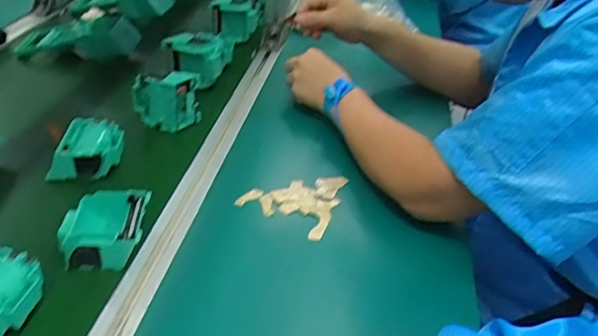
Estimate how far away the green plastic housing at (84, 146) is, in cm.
60.5
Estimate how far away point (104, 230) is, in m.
0.483
